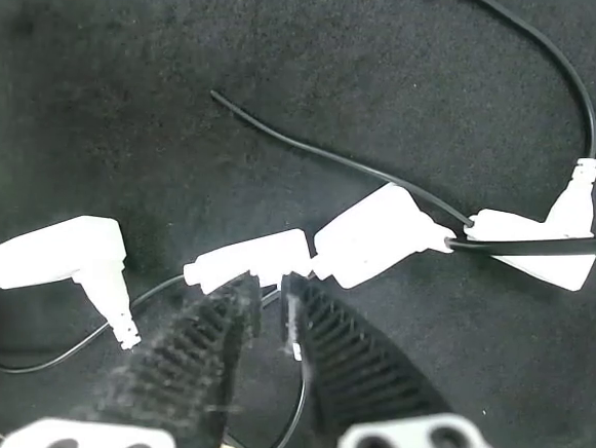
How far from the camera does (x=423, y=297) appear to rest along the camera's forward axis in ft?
0.786

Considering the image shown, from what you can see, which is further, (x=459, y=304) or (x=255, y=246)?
(x=459, y=304)

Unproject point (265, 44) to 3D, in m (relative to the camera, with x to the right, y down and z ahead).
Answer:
(-0.015, -0.079, 0.206)

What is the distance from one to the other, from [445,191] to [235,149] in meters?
0.103

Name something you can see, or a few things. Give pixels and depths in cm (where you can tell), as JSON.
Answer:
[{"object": "black cable", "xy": [328, 154]}, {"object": "straight plug", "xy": [247, 260], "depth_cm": 21.0}, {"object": "angled plug", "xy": [60, 258], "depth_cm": 19.3}]

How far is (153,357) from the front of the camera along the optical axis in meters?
0.099

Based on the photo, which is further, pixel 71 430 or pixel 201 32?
pixel 201 32

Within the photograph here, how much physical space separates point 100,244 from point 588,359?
0.256 meters

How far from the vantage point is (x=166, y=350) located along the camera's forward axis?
3.98 inches

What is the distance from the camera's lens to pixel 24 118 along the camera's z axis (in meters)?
0.207

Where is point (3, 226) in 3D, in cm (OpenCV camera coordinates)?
(-13.8, 0.1, 21.7)

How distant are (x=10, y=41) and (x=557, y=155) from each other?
0.832ft

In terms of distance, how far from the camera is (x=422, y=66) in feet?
0.698

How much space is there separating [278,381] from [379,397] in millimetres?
166

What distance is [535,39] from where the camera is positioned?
0.699 feet

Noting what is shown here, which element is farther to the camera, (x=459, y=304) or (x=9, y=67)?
(x=459, y=304)

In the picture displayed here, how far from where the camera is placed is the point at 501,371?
0.253 meters

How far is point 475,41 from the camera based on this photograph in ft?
0.694
